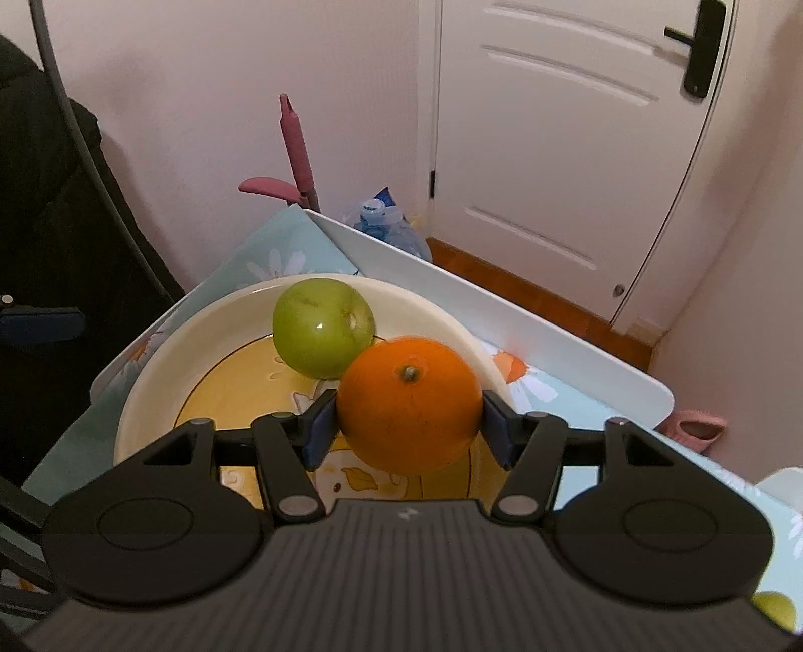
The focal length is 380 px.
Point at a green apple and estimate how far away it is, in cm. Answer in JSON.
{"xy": [324, 324], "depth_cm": 17.2}
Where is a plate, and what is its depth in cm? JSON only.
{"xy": [221, 370], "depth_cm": 20.2}
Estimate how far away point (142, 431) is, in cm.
15.5
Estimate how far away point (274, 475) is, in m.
0.066
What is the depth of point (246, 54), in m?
0.540
